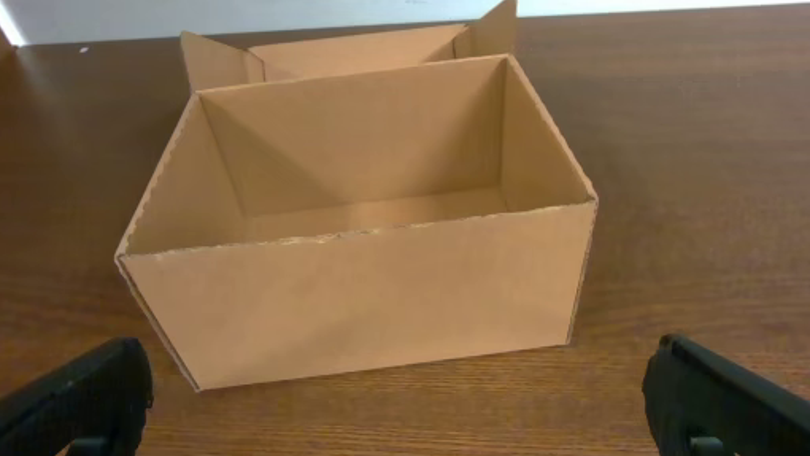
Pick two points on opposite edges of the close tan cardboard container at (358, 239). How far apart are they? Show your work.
Actual size ≈ 19.5 cm
Edges: (135, 214), (595, 194)
Apparent size = √((595 − 135)² + (214 − 194)²) = 460 px
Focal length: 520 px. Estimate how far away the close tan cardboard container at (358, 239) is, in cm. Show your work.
Depth = focal length × actual size / apparent size = 520 × 19.5 / 460 = 22.0 cm
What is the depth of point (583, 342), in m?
0.269
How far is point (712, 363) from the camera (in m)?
0.078
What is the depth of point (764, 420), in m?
0.066
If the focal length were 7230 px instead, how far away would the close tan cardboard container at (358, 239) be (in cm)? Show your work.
Depth = focal length × actual size / apparent size = 7230 × 19.5 / 460 = 306.5 cm
